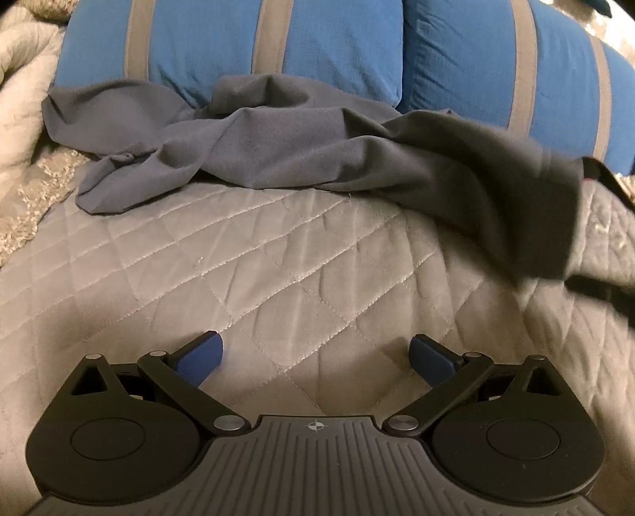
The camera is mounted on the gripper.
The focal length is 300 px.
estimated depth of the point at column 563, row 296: 18 cm
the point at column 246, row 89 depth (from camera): 30 cm
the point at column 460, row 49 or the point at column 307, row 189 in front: the point at column 307, row 189
